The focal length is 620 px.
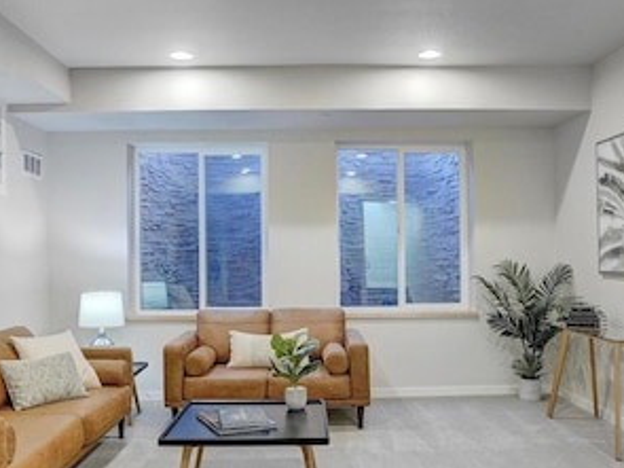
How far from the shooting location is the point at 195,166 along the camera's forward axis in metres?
5.87

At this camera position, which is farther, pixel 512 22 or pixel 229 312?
pixel 229 312

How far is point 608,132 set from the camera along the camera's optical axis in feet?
15.6

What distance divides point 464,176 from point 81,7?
12.0ft

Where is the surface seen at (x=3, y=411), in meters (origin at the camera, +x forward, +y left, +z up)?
(3.46, 1.79, -1.04)

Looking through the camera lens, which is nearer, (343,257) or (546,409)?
(546,409)

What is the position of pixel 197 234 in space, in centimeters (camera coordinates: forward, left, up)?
(581, 108, -2)

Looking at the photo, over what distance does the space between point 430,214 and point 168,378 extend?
9.56 feet

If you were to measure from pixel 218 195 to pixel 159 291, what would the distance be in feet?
3.47

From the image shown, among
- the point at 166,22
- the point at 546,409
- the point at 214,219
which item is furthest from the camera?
the point at 214,219

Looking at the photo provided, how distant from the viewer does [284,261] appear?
5.65 meters

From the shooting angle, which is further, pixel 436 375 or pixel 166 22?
pixel 436 375

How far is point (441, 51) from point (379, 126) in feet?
3.45

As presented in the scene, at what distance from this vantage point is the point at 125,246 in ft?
18.3

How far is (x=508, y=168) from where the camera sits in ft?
19.2

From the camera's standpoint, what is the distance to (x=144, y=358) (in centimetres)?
552

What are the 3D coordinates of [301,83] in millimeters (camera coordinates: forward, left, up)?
(4952, 87, 1159)

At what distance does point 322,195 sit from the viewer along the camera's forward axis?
569 cm

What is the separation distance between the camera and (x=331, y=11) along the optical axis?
385 centimetres

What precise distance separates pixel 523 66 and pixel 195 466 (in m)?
3.90

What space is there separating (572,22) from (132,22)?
2801 millimetres

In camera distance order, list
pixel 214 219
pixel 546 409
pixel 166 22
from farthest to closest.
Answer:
pixel 214 219, pixel 546 409, pixel 166 22

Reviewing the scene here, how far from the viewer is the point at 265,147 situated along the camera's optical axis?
5.80m
